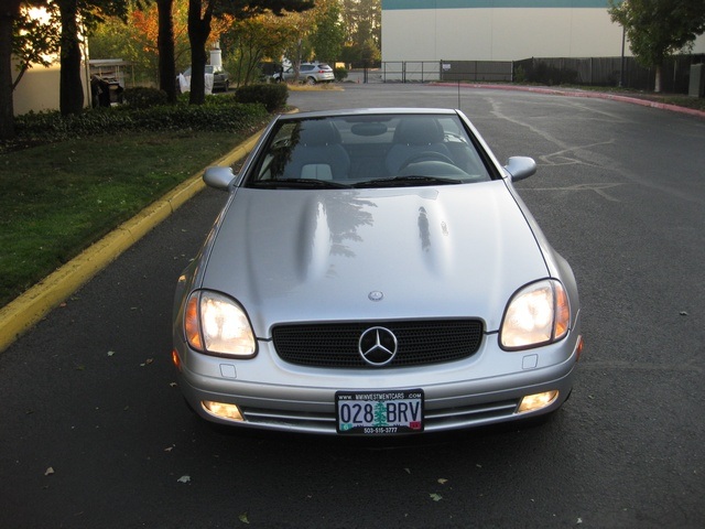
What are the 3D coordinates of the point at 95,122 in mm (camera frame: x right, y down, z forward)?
(-5364, -2952, 15352)

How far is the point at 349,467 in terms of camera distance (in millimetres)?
3312

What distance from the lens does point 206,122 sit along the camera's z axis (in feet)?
52.3

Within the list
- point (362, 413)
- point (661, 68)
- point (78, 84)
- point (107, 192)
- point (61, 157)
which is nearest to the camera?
point (362, 413)

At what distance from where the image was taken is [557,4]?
53125 mm

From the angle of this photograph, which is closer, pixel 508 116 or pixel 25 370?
pixel 25 370

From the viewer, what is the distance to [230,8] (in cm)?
1786

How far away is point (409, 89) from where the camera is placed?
37.1m

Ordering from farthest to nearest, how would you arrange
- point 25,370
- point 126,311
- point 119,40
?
1. point 119,40
2. point 126,311
3. point 25,370

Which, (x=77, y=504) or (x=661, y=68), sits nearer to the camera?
(x=77, y=504)

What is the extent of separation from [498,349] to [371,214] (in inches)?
47.0

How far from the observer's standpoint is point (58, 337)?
4.96 meters

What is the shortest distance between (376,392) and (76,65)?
15977mm

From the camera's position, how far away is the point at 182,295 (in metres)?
3.61

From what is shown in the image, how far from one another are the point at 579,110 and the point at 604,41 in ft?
117

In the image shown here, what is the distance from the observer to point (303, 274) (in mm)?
3305

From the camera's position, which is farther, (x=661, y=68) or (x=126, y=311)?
(x=661, y=68)

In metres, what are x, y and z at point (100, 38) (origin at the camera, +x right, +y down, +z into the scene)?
(-13.22, -11.89, 38.66)

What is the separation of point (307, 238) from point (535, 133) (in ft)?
42.2

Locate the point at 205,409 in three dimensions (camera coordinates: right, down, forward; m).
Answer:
(-0.63, 0.62, 3.16)

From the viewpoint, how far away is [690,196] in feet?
29.2

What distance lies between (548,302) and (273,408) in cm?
127

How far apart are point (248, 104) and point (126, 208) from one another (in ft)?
37.1
